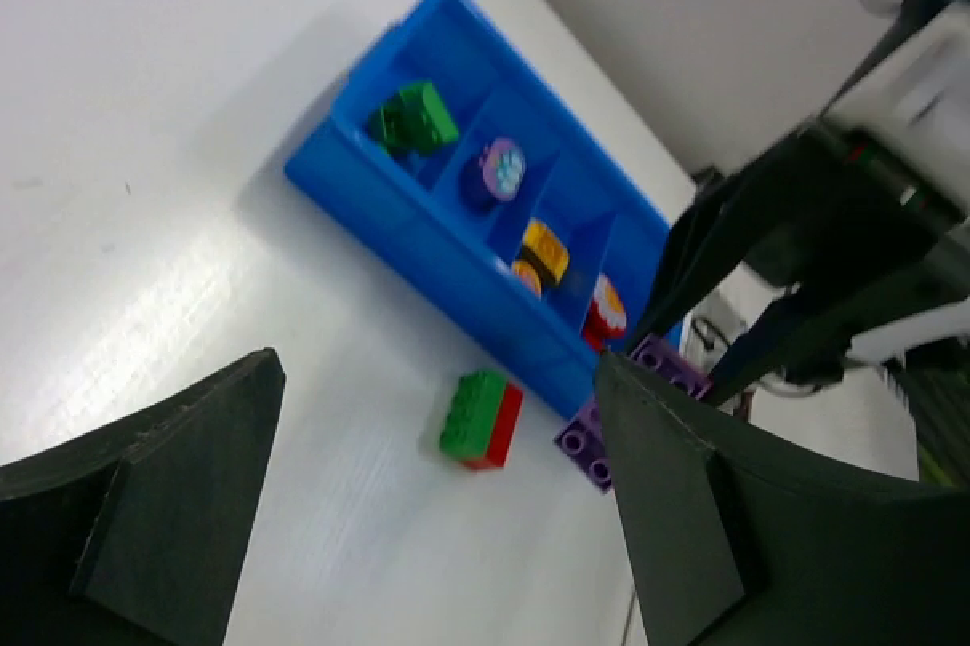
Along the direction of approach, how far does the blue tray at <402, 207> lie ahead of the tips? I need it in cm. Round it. Roughly 23 centimetres ahead of the tips.
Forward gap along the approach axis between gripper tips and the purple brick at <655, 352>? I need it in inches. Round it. About 3 inches along the axis.
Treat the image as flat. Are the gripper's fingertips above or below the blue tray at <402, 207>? The gripper's fingertips appear below the blue tray at <402, 207> in the image.
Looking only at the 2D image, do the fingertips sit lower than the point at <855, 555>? No.
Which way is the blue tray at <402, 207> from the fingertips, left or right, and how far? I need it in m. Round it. Close to 0.03 metres left.
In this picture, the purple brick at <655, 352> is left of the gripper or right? Right!
